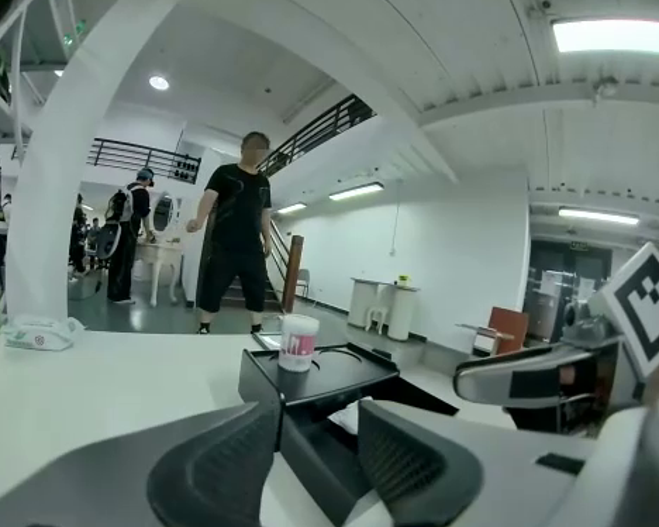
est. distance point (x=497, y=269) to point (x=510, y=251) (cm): 28
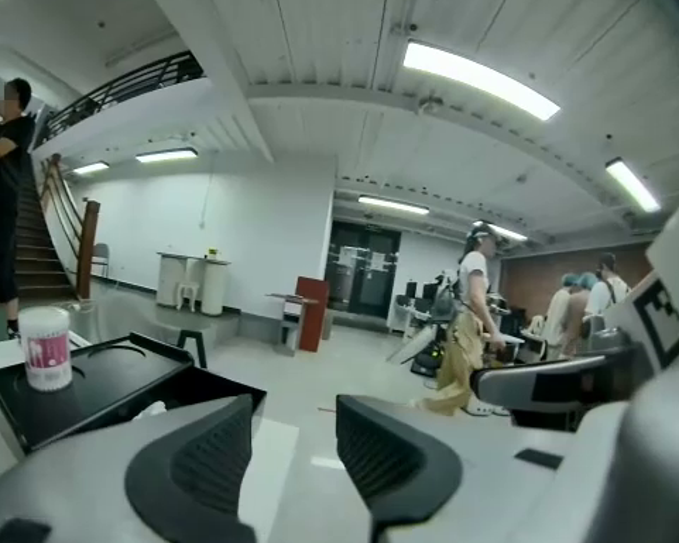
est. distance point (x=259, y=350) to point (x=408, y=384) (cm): 186
